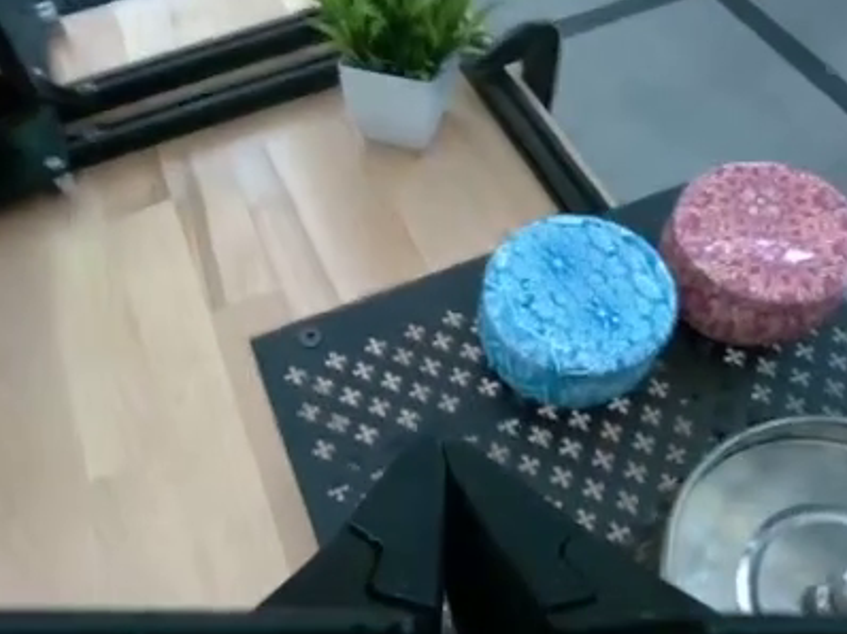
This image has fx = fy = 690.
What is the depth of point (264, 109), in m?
0.531
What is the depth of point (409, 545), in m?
0.070
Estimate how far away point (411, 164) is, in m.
0.492
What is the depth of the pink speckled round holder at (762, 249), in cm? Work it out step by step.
Physical size ≈ 6.6 cm
Opposite edges: (761, 162), (761, 345)
Size in pixels = 345 - 162 = 183 px
Distance = focal length * physical size / size in pixels = 690 * 6.6 / 183 = 24.9 cm
